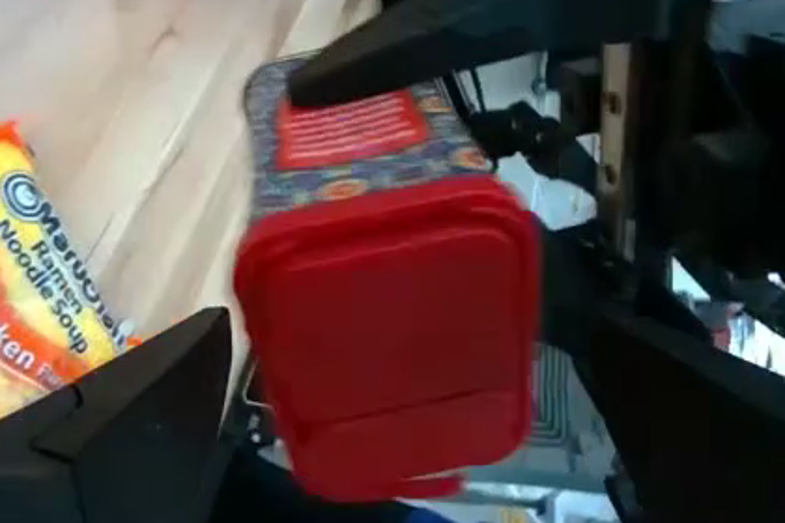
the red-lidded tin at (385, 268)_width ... 5 cm
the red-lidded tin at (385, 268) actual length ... 8 cm
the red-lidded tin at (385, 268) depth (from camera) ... 9 cm
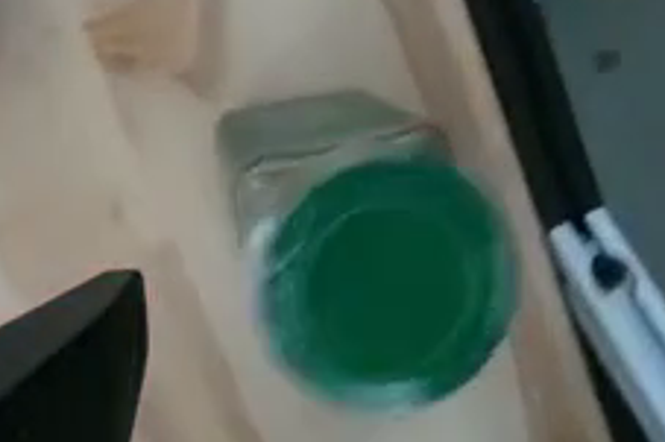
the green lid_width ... 4 cm
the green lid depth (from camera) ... 15 cm
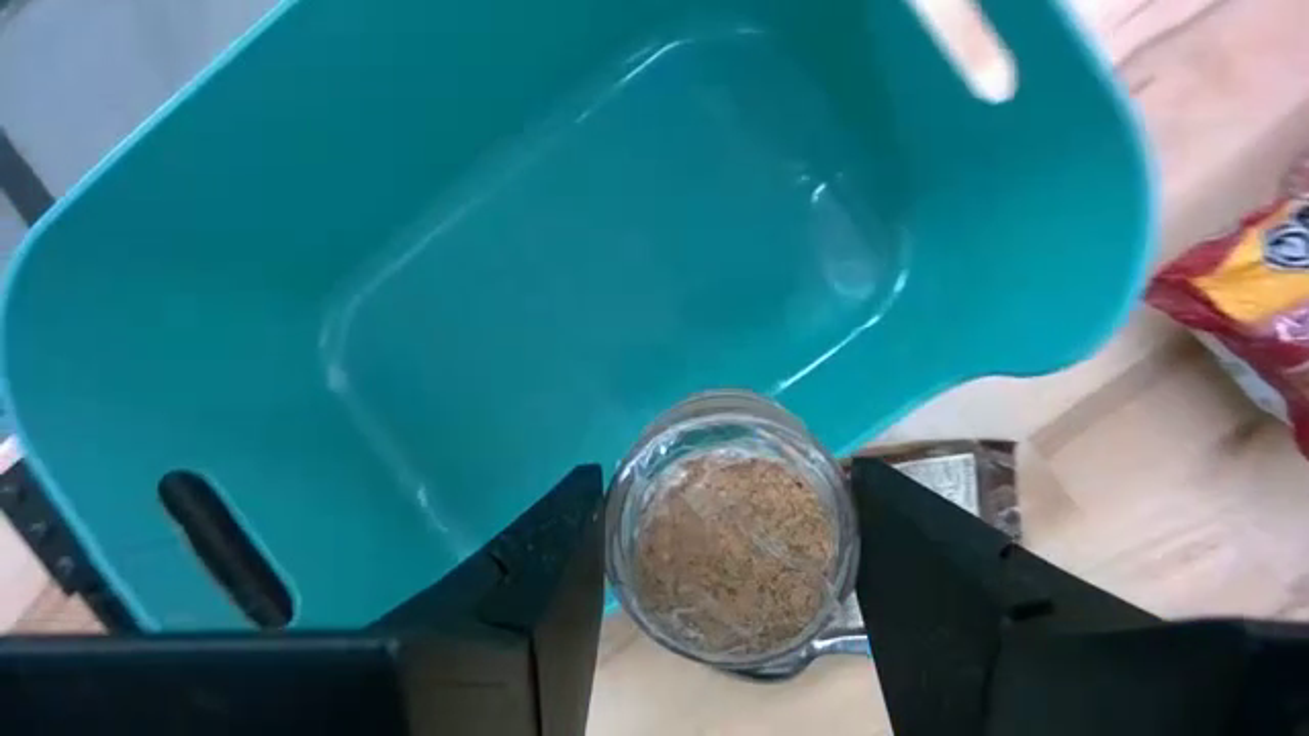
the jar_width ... 4 cm
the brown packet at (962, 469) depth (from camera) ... 27 cm
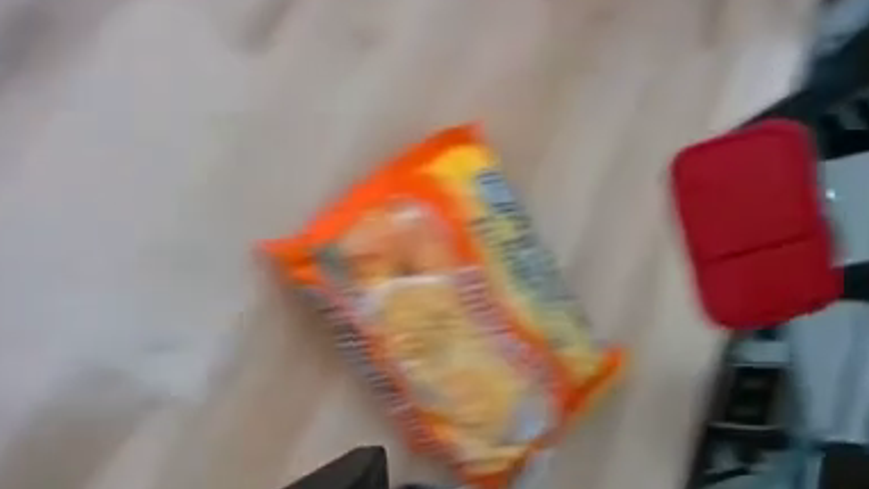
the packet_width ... 14 cm
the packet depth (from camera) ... 29 cm
